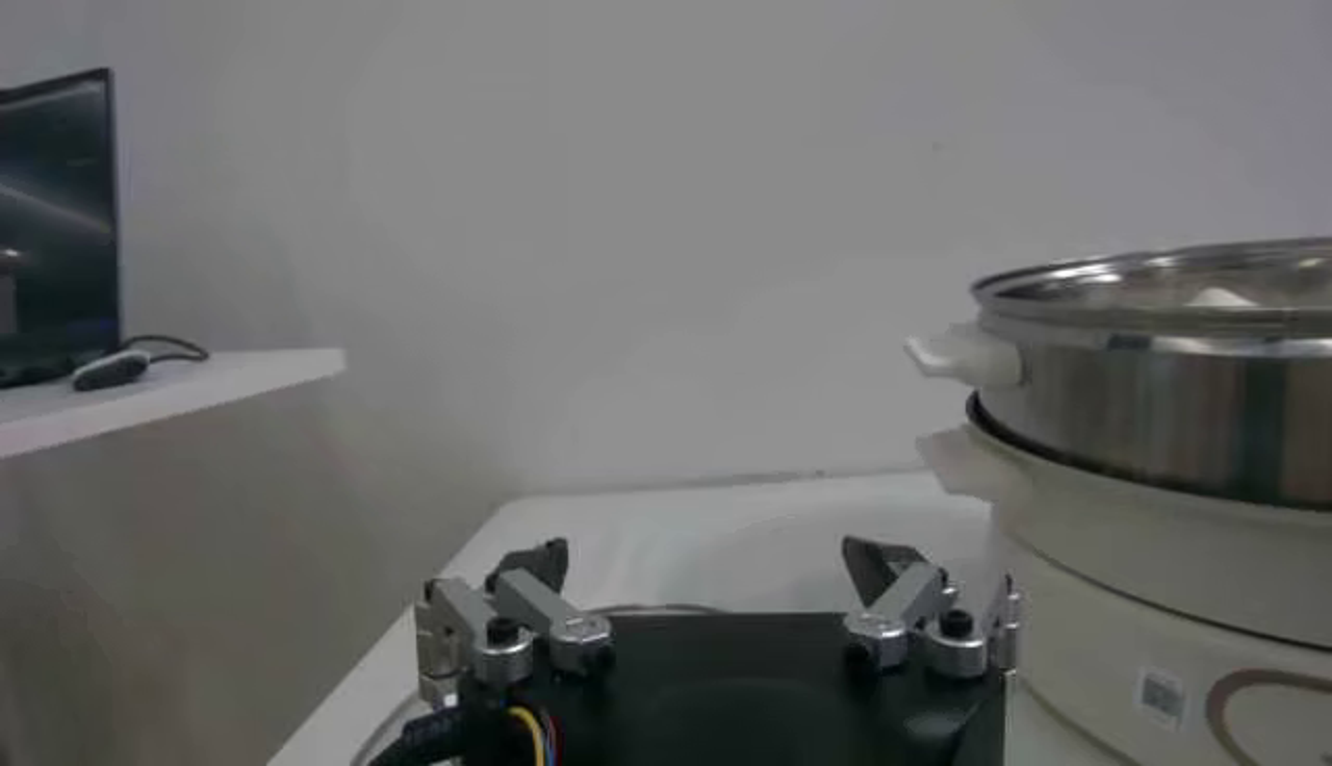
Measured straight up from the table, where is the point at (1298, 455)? About 6.8 inches.
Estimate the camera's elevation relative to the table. About 10.4 inches.
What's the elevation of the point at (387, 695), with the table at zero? About 0.0 inches.
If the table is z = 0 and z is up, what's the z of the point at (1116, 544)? About 4.7 inches.
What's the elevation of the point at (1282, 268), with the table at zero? About 8.4 inches.
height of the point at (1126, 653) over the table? About 2.8 inches.
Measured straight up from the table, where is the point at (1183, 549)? About 5.0 inches.
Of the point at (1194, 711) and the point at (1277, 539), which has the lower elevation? The point at (1194, 711).
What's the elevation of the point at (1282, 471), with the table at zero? About 6.5 inches.
